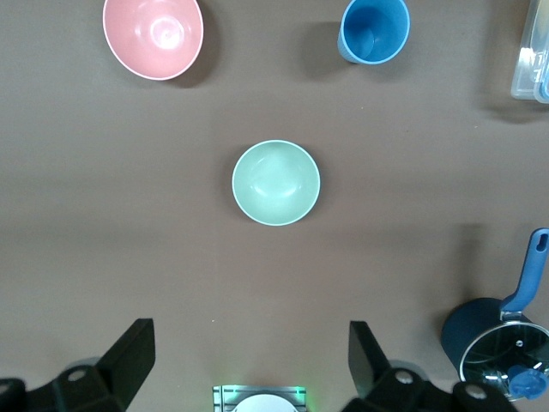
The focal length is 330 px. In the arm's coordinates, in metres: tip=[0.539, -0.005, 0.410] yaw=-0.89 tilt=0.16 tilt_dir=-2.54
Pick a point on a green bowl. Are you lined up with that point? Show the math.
Green bowl: pixel (275, 176)
Going straight down, the gripper lands at: (270, 176)
Error right in the image ~ 0.009 m
Error up in the image ~ 0.000 m
Image right, in the arm's axes = (cos(yaw), sin(yaw)) = (cos(-0.89), sin(-0.89)) = (0.629, -0.777)
Image up, in the arm's axes = (-sin(yaw), cos(yaw)) = (0.777, 0.629)
Move = error right * image right + error up * image up = 0.009 * (0.629, -0.777) + 0.000 * (0.777, 0.629) = (0.006, -0.007) m
New position = tip + move = (0.539, -0.005) + (0.006, -0.007) = (0.545, -0.012) m
Length of the move = sqrt(0.006**2 + (-0.007)**2) = 0.009 m
Lined up (within 0.02 m)? 0.009 < 0.02, so yes
